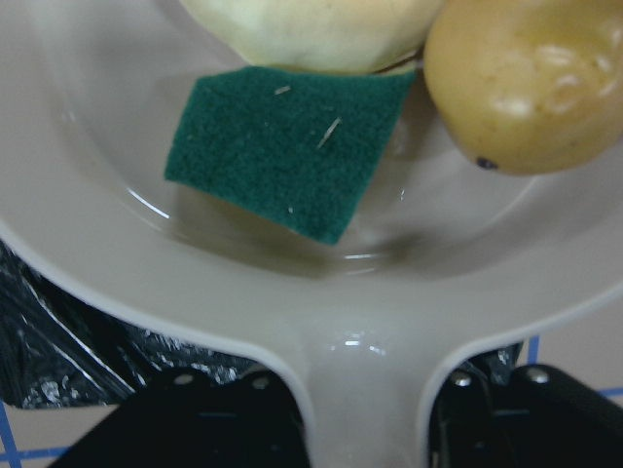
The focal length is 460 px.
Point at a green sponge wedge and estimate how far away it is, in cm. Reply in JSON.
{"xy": [286, 145], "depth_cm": 14.9}
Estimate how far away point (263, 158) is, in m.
0.150
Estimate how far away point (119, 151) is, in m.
0.168
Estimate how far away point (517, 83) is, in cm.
11.9
